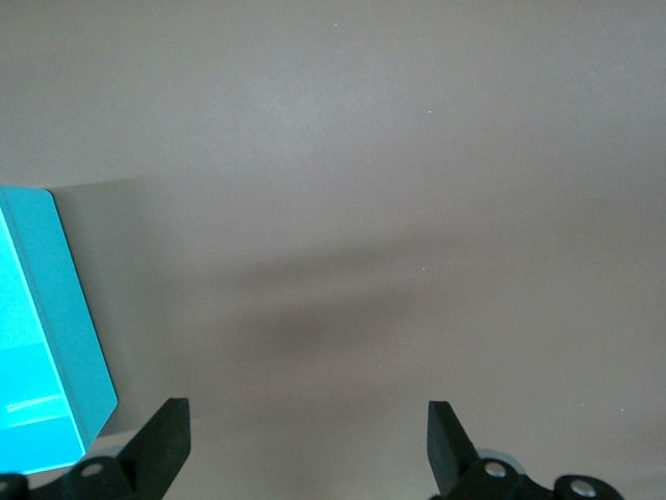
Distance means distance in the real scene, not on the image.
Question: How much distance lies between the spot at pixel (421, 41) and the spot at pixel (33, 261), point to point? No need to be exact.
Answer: I get 50 cm.

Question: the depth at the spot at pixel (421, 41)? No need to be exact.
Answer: Close to 48 cm.

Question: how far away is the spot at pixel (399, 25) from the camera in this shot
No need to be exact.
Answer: About 48 cm from the camera.

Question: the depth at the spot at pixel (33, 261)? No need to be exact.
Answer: 43 cm.

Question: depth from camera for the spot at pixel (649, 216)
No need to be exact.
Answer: Roughly 54 cm.

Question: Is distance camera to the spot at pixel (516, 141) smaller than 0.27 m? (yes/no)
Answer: No.

